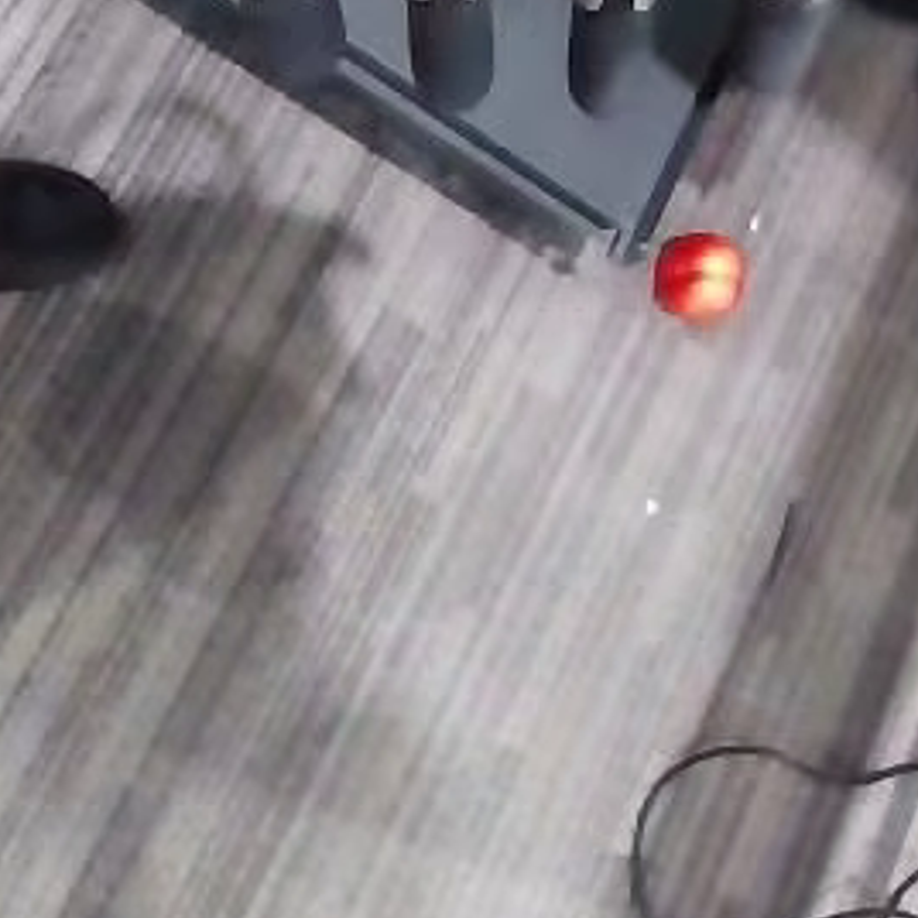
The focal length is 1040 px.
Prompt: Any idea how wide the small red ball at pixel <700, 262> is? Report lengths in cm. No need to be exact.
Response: I'd put it at 6 cm.

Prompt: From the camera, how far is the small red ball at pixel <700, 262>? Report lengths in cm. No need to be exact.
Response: 68 cm from the camera.

